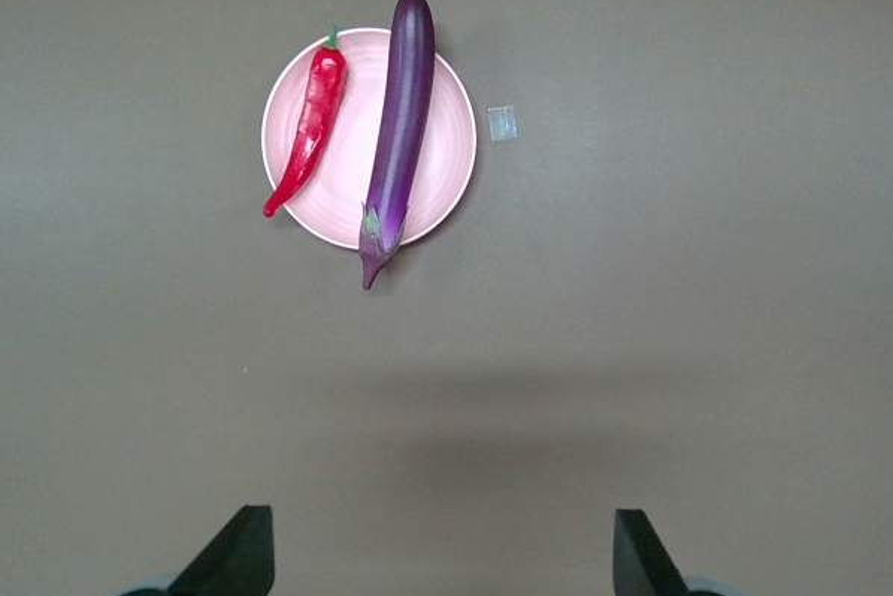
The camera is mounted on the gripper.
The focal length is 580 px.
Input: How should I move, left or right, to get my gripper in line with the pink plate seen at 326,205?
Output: left
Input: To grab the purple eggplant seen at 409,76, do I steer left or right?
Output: left
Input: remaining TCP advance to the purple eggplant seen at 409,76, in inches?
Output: 13.3in
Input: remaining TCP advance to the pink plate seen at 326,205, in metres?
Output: 0.398m
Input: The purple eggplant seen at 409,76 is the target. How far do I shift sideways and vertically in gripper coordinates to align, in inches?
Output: 2.0in left, then 8.7in up
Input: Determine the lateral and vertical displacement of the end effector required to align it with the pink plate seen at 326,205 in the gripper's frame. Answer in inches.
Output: 5.5in left, then 4.7in up
